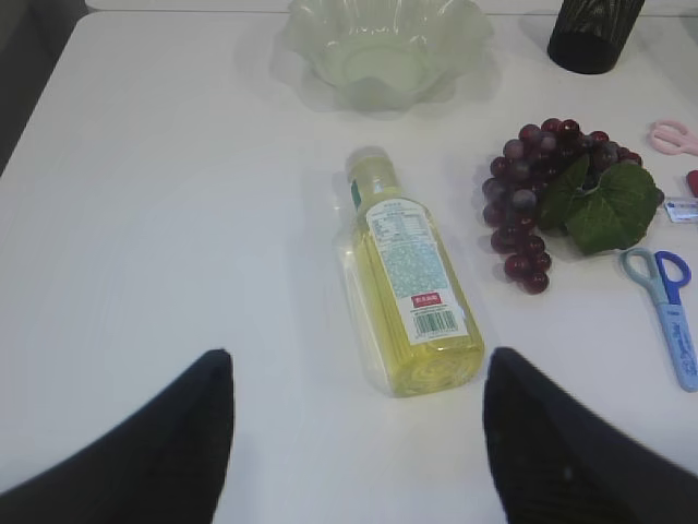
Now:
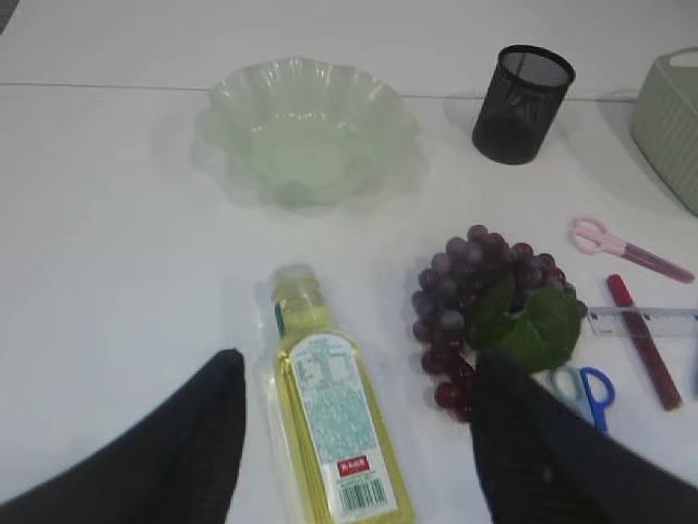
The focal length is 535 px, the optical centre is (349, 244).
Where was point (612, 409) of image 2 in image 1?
[687, 288]
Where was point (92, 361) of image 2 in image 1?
[190, 230]
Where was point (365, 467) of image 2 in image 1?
[438, 301]
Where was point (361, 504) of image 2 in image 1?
[434, 329]
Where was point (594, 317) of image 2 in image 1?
[672, 205]
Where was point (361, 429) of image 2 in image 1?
[434, 273]
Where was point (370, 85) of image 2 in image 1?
[441, 1]
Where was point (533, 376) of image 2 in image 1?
[602, 259]
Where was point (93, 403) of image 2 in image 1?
[192, 262]
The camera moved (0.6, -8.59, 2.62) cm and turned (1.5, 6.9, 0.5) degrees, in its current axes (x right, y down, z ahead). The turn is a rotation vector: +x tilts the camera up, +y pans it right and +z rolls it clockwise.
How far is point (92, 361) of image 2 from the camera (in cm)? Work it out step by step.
Same point in image 1: (190, 230)
Lens distortion: small
Without the rotation = (190, 230) rotated by (-1.5, -6.9, -0.5) degrees = (117, 245)
Shift in y = 245 - 361 = -116 px
Pixels from centre = 245 - 244 = 1 px
Depth = (focal length * move down - pixels from centre * move ahead) / shift = (535 * (-8.59) - 1 * 2.62) / (-116) = (-4595.65 - 2.62) / (-116) = -4598.27 / (-116) = 39.6 cm
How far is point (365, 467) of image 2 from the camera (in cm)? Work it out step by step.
Same point in image 1: (438, 301)
Lens distortion: small
Without the rotation = (438, 301) rotated by (-1.5, -6.9, -0.5) degrees = (373, 314)
Shift in y = 314 - 467 = -153 px
Pixels from centre = 314 - 244 = 70 px
Depth = (focal length * move down - pixels from centre * move ahead) / shift = (535 * (-8.59) - 70 * 2.62) / (-153) = (-4595.65 - 183.4) / (-153) = -4779.05 / (-153) = 31.2 cm
